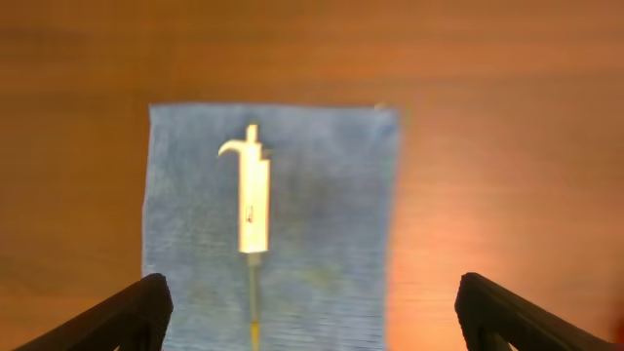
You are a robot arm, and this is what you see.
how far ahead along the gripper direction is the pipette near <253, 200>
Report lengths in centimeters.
I'd say 22.4 cm.

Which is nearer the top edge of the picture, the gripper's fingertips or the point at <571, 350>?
The gripper's fingertips are nearer the top of the picture than the point at <571, 350>.

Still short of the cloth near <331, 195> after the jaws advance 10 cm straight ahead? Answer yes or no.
Yes

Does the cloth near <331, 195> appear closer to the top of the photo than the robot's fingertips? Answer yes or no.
Yes.

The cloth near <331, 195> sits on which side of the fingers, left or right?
Confirmed: right.

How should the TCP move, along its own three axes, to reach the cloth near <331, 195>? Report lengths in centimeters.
In the end effector's own frame, reaching the cloth near <331, 195> takes a move of 1.4 cm to the right, 10.7 cm down and 24.5 cm forward.

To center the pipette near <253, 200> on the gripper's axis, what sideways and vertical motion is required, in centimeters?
The gripper should go 7.1 cm to the left and 10.4 cm down.

